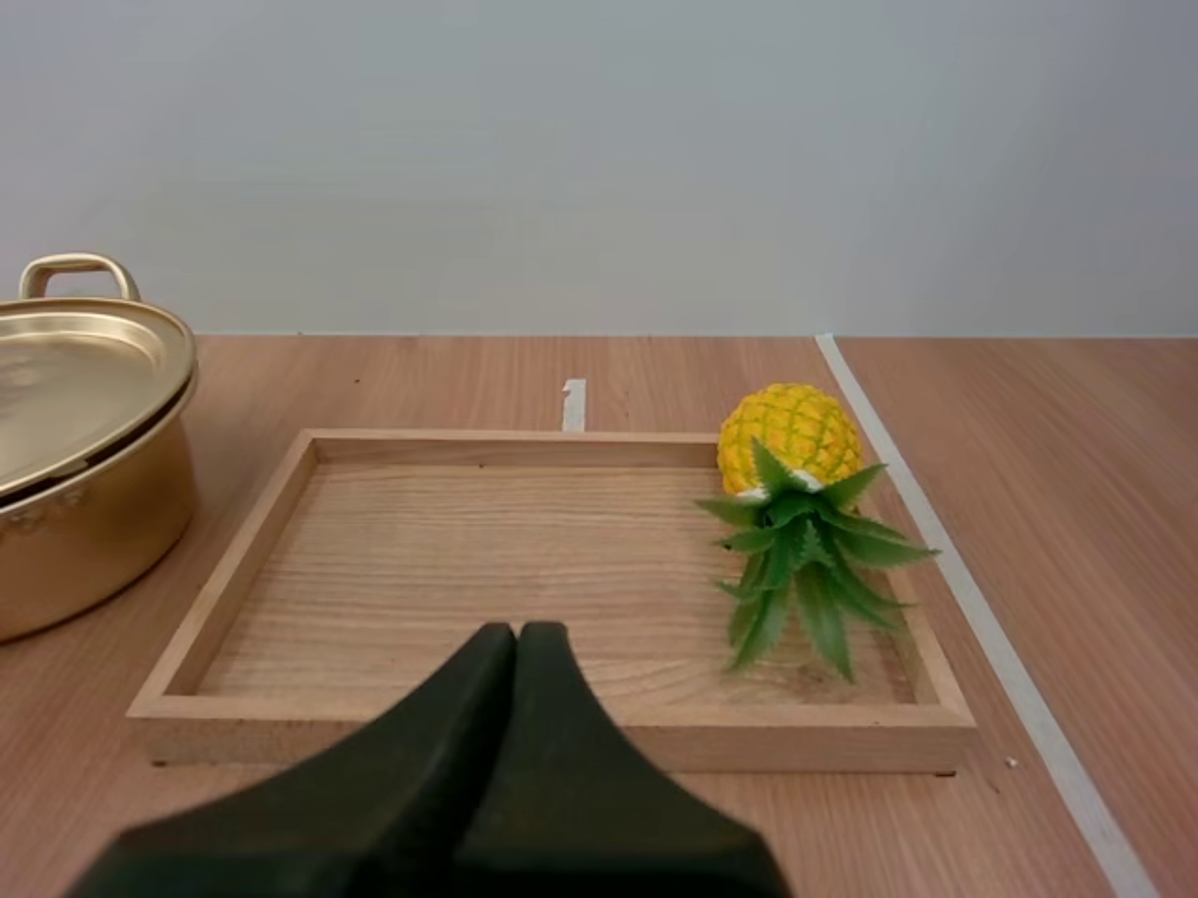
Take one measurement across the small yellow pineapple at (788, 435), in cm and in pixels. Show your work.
Physical size ≈ 5.4 cm
Edges: (719, 441), (856, 431)
Apparent size = sqrt((856 - 719)^2 + (441 - 431)^2) = 137 px
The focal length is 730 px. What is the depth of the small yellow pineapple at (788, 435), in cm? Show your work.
Distance = focal length * physical size / apparent size = 730 * 5.4 / 137 = 28.8 cm
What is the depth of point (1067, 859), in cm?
21.1
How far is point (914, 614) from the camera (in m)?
0.26
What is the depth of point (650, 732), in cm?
22.3
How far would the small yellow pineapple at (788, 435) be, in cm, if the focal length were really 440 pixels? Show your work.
Distance = focal length * physical size / apparent size = 440 * 5.4 / 137 = 17.3 cm
